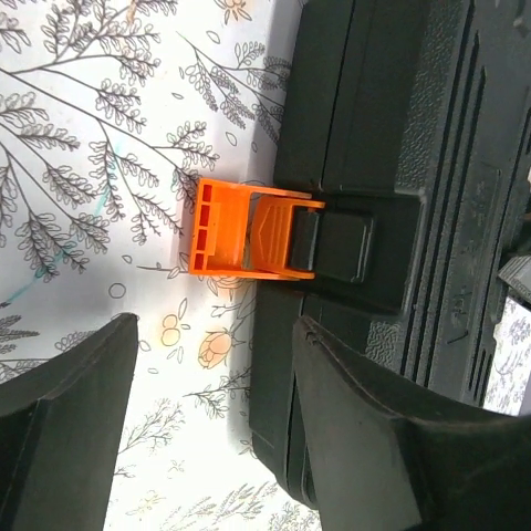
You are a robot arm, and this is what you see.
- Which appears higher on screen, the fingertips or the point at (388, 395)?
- In the photo, the fingertips appear higher than the point at (388, 395).
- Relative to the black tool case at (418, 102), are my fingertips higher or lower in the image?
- In the image, the fingertips appear lower than the black tool case at (418, 102).
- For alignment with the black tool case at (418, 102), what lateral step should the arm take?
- About 6.8 cm right, I think.
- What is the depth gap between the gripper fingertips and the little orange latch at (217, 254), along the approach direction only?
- Approx. 3.1 cm.
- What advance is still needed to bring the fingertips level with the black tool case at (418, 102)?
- The black tool case at (418, 102) is 5.0 cm ahead.
